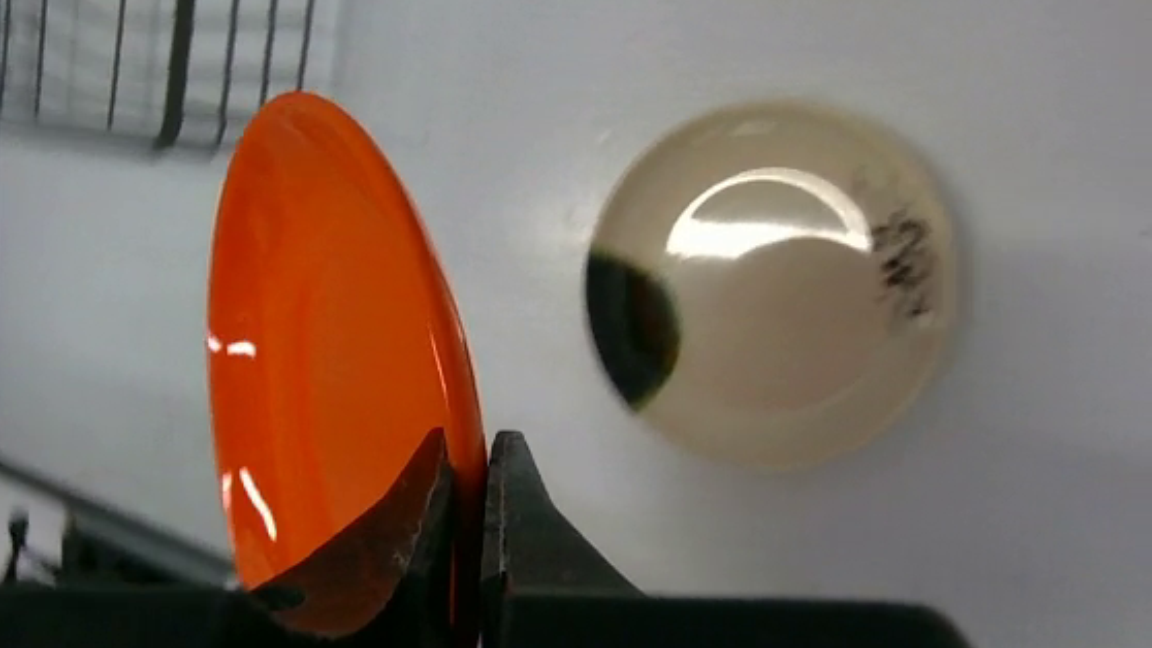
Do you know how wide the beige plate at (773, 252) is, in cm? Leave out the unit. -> 14.9
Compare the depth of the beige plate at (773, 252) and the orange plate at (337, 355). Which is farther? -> beige plate
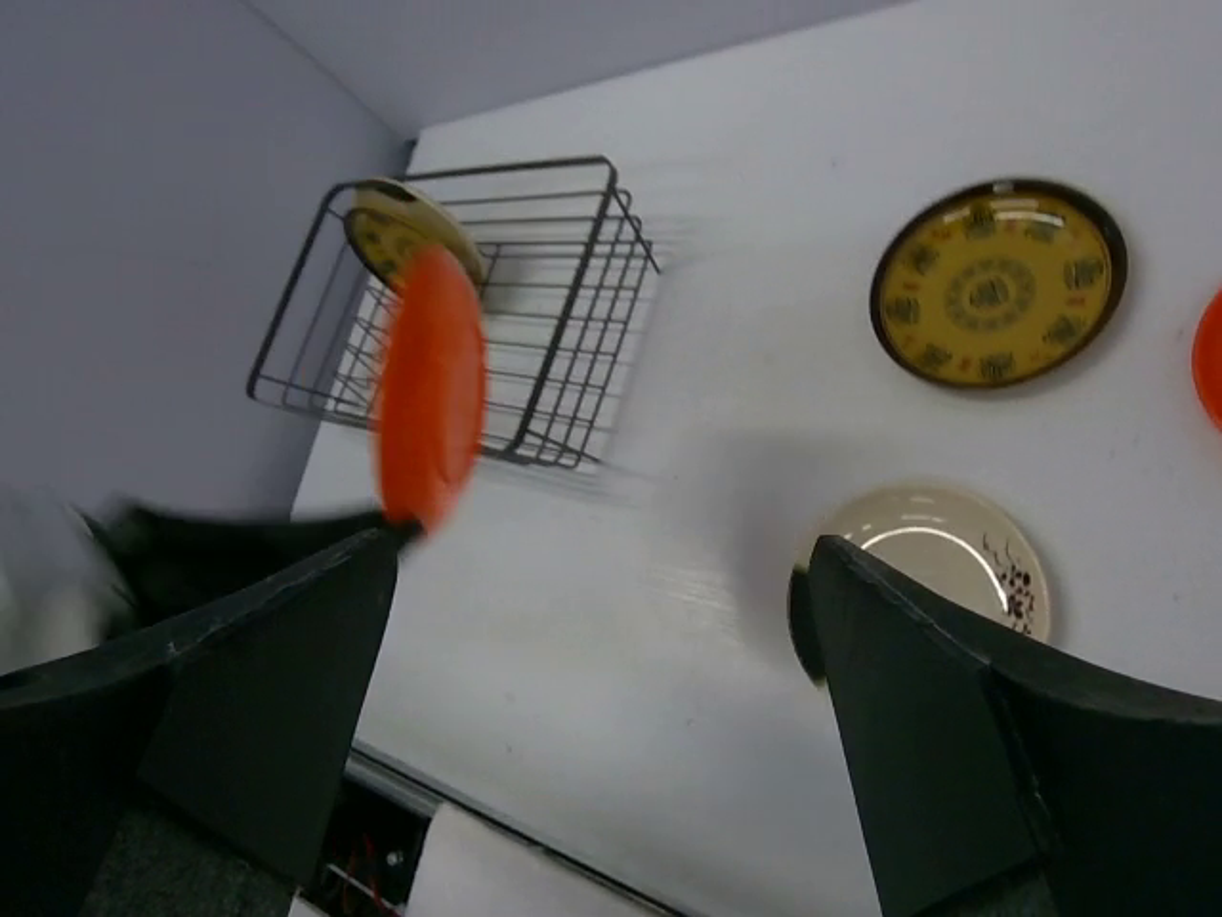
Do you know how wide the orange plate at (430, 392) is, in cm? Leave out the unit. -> 4.9
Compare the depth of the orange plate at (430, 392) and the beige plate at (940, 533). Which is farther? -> beige plate
